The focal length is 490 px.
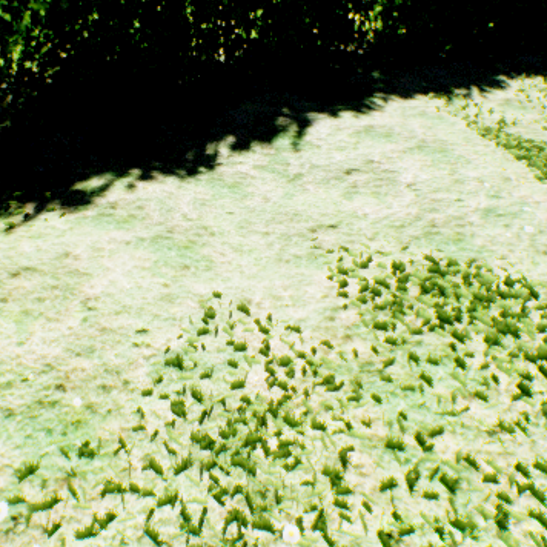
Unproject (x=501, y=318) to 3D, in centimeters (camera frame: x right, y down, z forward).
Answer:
(171, 30, 421)

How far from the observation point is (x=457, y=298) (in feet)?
14.3

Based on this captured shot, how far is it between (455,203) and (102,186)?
3.90m

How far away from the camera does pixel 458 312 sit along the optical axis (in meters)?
4.15

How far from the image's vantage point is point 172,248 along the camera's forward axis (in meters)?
4.37

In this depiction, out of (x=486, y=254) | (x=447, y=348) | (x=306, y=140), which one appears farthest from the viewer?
(x=306, y=140)

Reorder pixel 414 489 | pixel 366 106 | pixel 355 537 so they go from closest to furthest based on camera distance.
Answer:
1. pixel 355 537
2. pixel 414 489
3. pixel 366 106

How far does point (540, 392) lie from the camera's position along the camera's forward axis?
3.80 m

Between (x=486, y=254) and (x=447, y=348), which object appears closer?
(x=447, y=348)

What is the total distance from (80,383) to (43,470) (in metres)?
0.55

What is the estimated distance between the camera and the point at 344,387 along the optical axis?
352cm

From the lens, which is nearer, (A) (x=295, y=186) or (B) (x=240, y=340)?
(B) (x=240, y=340)

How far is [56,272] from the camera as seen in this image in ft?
12.5

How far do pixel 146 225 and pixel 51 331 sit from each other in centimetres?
156

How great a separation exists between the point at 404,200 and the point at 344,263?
1485 mm

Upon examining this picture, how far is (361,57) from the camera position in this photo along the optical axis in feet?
30.8

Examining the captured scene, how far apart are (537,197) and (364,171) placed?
1873mm

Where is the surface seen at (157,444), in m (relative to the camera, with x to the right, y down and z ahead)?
(-0.65, 0.91, 2.80)

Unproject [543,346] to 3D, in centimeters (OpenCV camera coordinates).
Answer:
(191, 48, 404)

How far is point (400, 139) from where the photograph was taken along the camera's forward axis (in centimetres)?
685

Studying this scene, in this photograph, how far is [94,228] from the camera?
4.40 metres

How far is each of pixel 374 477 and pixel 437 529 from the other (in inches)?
13.9

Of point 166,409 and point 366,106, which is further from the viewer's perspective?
point 366,106
